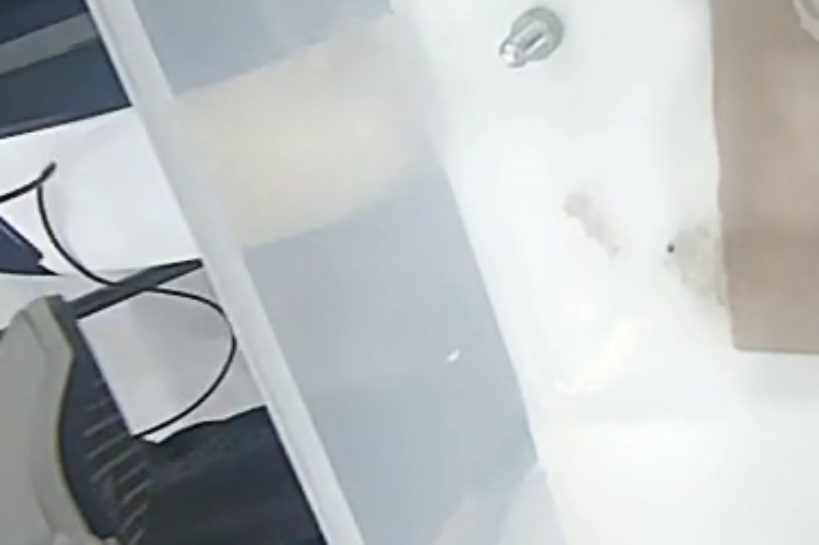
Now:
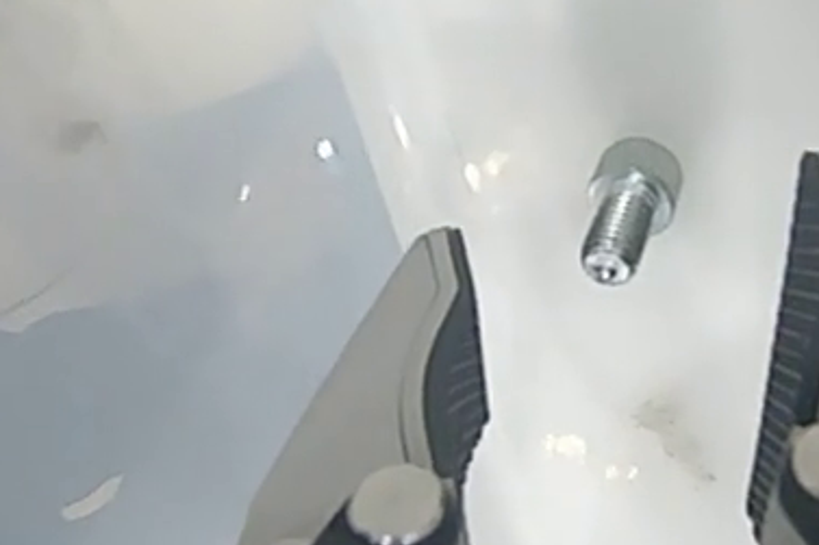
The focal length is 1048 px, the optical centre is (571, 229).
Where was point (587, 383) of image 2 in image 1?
[532, 182]
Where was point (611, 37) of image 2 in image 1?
out of view
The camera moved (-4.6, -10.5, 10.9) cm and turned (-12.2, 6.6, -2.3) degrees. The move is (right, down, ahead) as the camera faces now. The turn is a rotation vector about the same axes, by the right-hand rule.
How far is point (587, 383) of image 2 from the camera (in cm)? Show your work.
Same point in image 1: (532, 182)
Lens distortion: small
With the camera's turn undone = (532, 182) rotated by (12.2, -6.6, 2.3) degrees = (413, -53)
Parallax in y = -53 - 383 = -436 px
Pixels from centre = -53 - 229 = -282 px
Depth = (focal length * move down - pixels from centre * move ahead) / parallax = (1048 * (-10.5) - (-282) * 10.9) / (-436) = (-11004 - (-3073.8)) / (-436) = -7930.2 / (-436) = 18.2 cm
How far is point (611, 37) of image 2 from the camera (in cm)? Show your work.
Same point in image 1: out of view, so can't triangulate
Depth by eye ~ 13.7 cm
